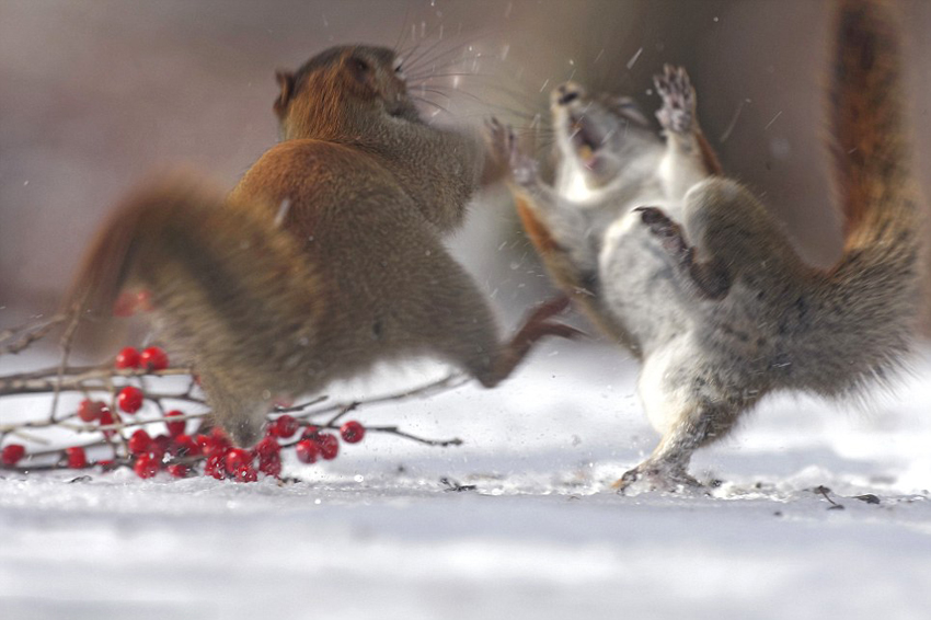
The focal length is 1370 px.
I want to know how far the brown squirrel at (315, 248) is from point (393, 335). Roughly 4.2 cm.
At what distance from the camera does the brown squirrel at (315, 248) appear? That's 45.8 cm.
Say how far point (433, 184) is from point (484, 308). About 5.6 cm apart.
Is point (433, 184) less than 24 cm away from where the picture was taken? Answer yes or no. no
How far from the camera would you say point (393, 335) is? It's about 47.3 cm away.
